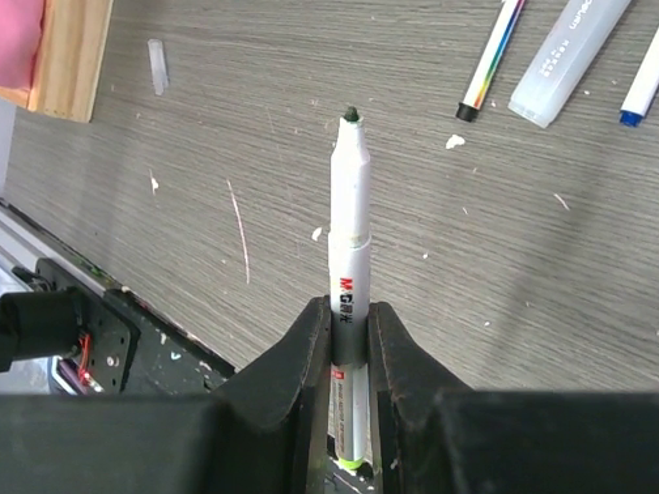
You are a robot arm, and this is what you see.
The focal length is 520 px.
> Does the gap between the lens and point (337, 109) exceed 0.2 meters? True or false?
True.
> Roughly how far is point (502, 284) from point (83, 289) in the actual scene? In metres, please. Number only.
0.411
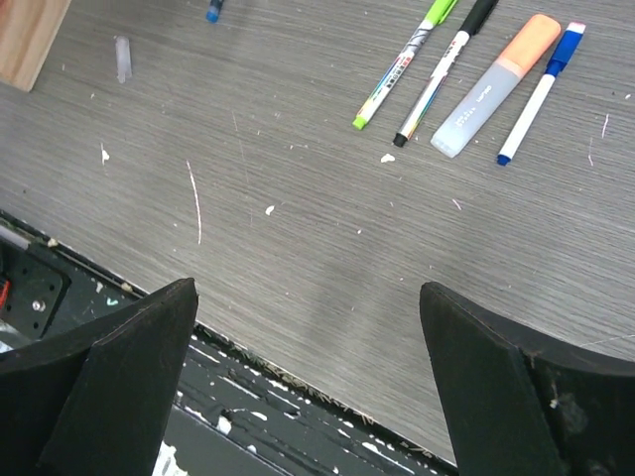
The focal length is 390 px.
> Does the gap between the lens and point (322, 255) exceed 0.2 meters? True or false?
True.
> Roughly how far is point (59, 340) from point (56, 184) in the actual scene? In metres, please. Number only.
0.386
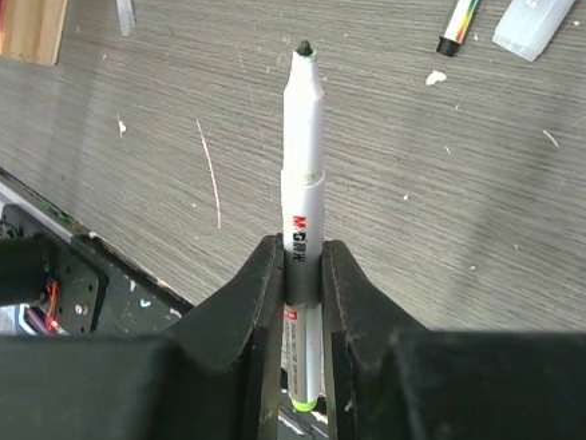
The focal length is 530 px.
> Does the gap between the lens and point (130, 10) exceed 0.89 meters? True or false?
False.
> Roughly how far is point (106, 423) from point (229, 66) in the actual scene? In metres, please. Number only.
0.345
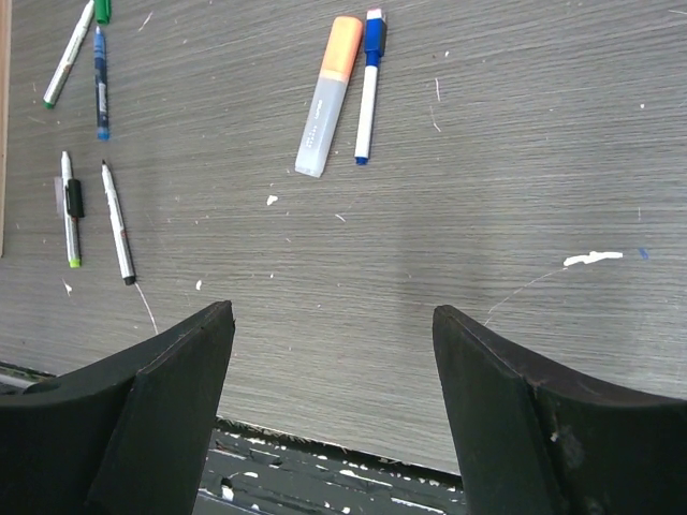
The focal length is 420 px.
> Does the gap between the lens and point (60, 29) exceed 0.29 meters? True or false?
True.
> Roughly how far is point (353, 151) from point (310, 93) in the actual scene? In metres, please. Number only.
0.063
